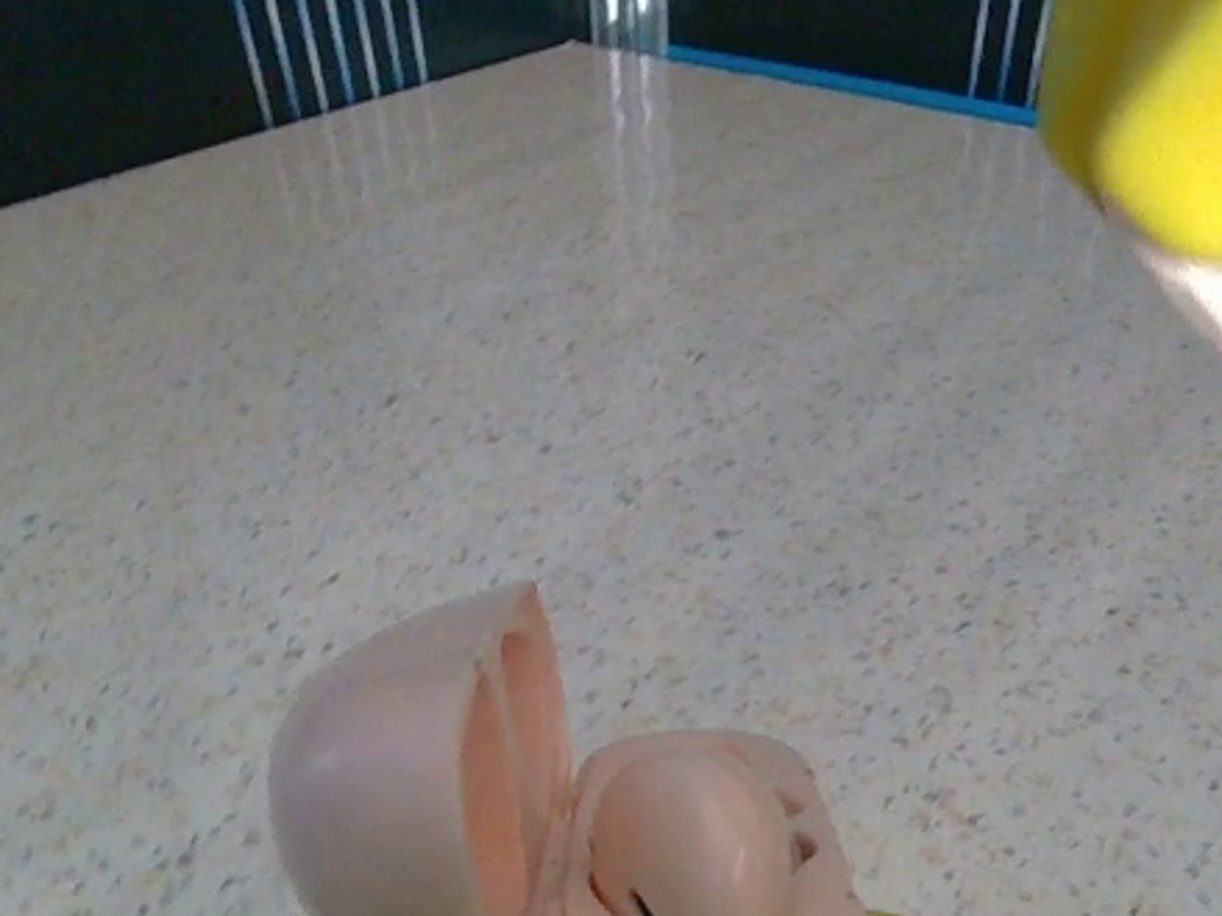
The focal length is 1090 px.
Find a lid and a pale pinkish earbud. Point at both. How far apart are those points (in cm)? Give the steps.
Lid: at (424, 747), depth ≈ 6.0 cm
Pale pinkish earbud: at (688, 836), depth ≈ 6.3 cm
Offset across the image ≈ 1.6 cm
Depth offset = 6.3 − 6.0 = 0.3 cm
Distance = √(offset across the image² + depth offset²) = √(1.6² + 0.3²) = 1.6 cm
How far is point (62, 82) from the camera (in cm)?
49.6
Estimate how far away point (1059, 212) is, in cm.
47.1
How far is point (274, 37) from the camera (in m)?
0.57
